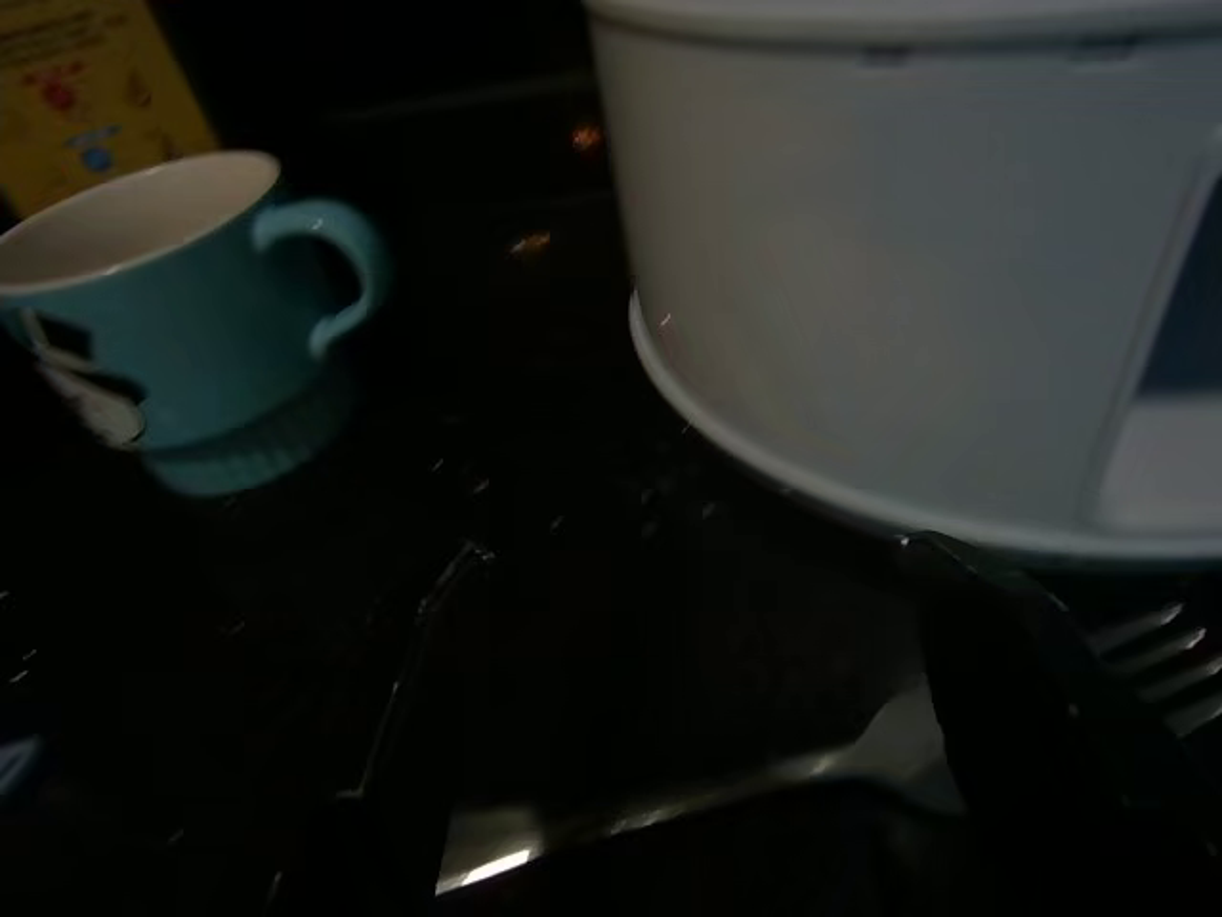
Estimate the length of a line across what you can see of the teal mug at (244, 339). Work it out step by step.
Actual span ~ 10.0 cm
Opposite edges: (108, 184), (331, 438)
Apparent span = sqrt((331 - 108)**2 + (438 - 184)**2) = 338 px
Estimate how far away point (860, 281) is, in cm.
14.0
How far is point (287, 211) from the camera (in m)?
0.20
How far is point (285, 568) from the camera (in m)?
0.21
